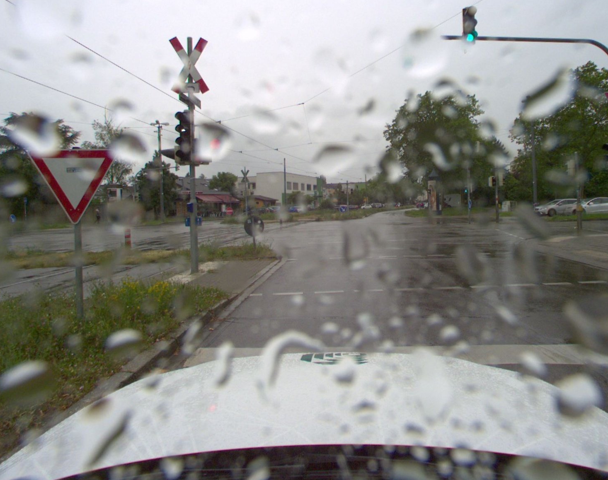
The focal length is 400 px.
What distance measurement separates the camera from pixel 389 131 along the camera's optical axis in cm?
5275

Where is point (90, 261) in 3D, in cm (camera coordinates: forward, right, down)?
(1156, -584, 54)

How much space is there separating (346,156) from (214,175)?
130ft

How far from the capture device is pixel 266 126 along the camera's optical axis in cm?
932

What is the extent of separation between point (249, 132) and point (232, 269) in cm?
314

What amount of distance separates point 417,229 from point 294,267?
472 inches

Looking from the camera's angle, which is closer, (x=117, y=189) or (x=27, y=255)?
(x=27, y=255)

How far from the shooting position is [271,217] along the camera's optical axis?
1671 inches

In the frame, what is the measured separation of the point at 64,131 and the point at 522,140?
232 feet

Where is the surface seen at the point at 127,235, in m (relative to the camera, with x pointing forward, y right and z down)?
(14.31, -6.07, -0.20)

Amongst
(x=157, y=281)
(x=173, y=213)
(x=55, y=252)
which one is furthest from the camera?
(x=173, y=213)

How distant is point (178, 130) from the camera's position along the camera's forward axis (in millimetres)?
8849

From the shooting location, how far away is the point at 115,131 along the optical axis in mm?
46833

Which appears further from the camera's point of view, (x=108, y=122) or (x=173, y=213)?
(x=173, y=213)

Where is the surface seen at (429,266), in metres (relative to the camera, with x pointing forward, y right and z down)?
(9.18, 2.88, 0.59)

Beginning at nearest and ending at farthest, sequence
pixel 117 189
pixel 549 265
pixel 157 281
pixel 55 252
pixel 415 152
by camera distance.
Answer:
pixel 157 281
pixel 549 265
pixel 55 252
pixel 117 189
pixel 415 152

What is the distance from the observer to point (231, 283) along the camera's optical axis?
7.73m

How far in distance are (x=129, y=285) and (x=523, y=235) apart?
15340mm

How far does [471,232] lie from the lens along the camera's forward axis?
17859mm

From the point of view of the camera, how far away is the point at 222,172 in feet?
234

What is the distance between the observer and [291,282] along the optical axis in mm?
7870

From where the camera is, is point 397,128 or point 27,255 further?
point 397,128

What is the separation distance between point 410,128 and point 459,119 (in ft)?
19.2
